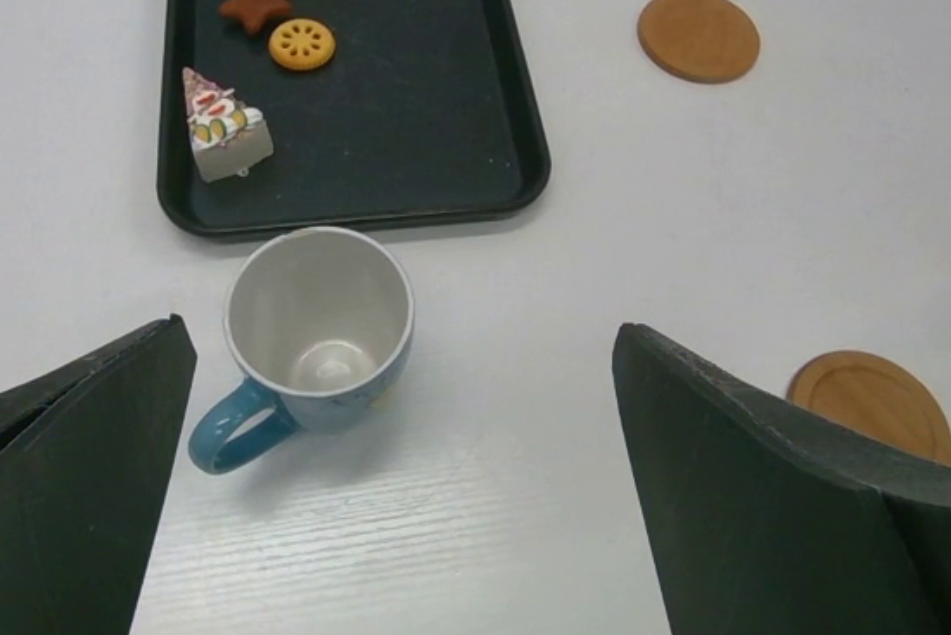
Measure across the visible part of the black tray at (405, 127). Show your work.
True span ≈ 24.1 cm
Edges: (164, 54), (517, 40)
Span in the image = √((517 − 164)² + (54 − 40)²) = 353 px
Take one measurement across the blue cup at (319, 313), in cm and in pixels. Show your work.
True span ≈ 10.2 cm
Edges: (288, 436), (342, 228)
Span in the image = √((342 − 288)² + (436 − 228)²) = 215 px
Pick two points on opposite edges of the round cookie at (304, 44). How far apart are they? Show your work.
True span ≈ 4.5 cm
Edges: (268, 44), (334, 44)
Span in the image = 334 − 268 = 66 px
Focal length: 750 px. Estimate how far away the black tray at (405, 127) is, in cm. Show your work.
Distance = focal length × true span ÷ span in the image = 750 × 24.1 ÷ 353 = 51.2 cm
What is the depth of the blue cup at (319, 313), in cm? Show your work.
Distance = focal length × true span ÷ span in the image = 750 × 10.2 ÷ 215 = 35.6 cm
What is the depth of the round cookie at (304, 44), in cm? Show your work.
Distance = focal length × true span ÷ span in the image = 750 × 4.5 ÷ 66 = 51.1 cm
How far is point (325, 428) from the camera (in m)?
0.37
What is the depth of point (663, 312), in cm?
44.7
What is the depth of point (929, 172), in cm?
50.8
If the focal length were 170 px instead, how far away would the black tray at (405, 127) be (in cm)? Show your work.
Distance = focal length × true span ÷ span in the image = 170 × 24.1 ÷ 353 = 11.6 cm
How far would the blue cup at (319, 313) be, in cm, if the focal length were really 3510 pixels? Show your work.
Distance = focal length × true span ÷ span in the image = 3510 × 10.2 ÷ 215 = 166.5 cm
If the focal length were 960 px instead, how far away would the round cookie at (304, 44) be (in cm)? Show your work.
Distance = focal length × true span ÷ span in the image = 960 × 4.5 ÷ 66 = 65.5 cm
